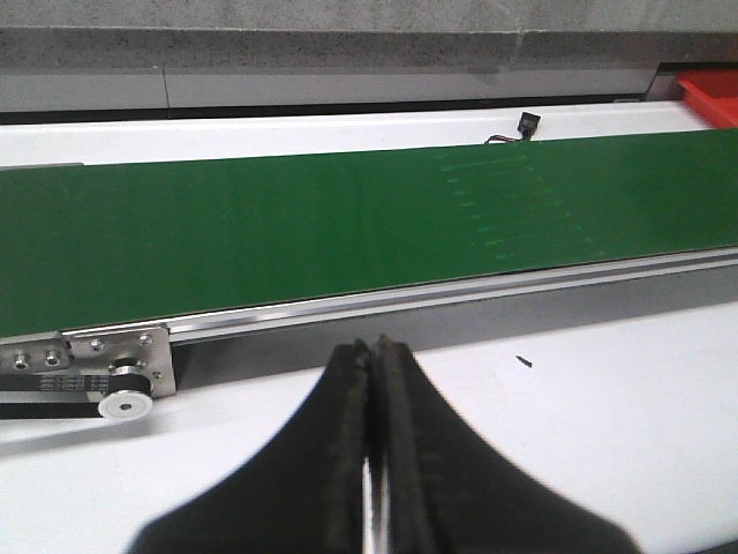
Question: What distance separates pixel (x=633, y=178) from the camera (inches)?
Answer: Approx. 18.8 in.

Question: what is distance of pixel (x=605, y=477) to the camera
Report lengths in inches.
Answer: Approx. 14.0 in.

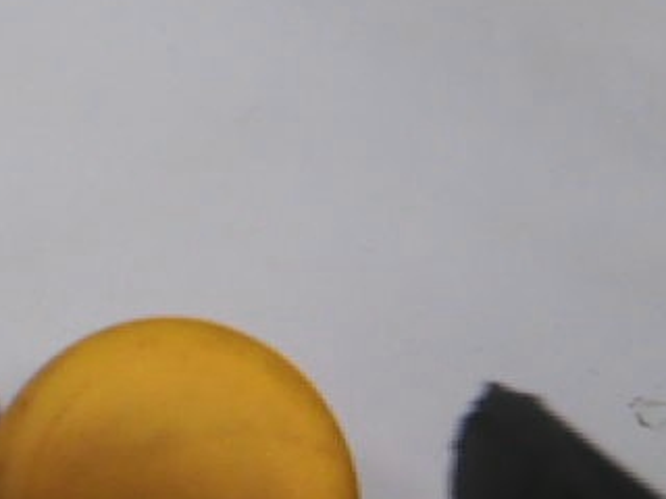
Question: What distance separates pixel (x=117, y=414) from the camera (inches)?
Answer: Approx. 3.9 in.

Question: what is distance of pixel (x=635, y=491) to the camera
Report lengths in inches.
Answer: Approx. 3.8 in.

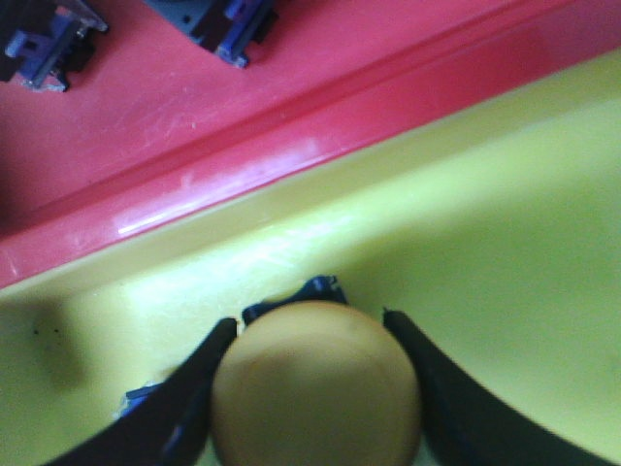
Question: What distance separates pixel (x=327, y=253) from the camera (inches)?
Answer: Approx. 6.5 in.

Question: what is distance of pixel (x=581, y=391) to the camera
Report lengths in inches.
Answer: Approx. 6.1 in.

